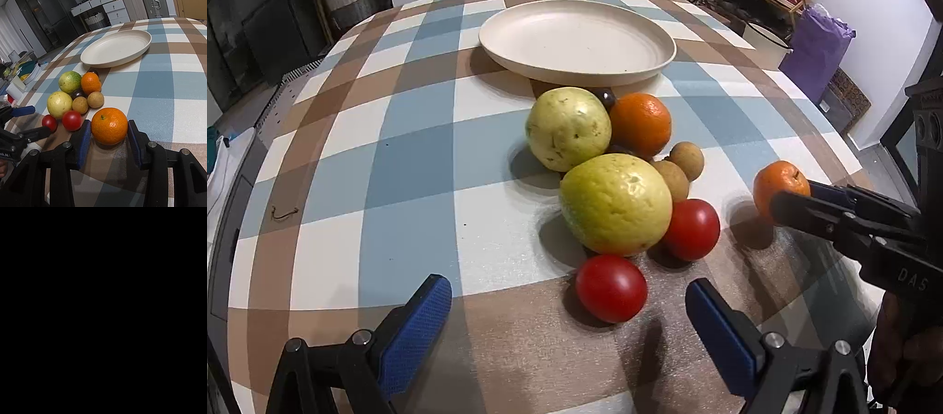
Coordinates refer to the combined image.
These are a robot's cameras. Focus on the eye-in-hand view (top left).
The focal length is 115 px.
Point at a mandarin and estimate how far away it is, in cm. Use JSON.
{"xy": [109, 126], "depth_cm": 10.9}
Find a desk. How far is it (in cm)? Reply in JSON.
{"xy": [187, 87], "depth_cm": 15.2}
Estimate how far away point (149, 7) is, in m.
1.30
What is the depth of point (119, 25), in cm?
52.1
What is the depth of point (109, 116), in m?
0.11
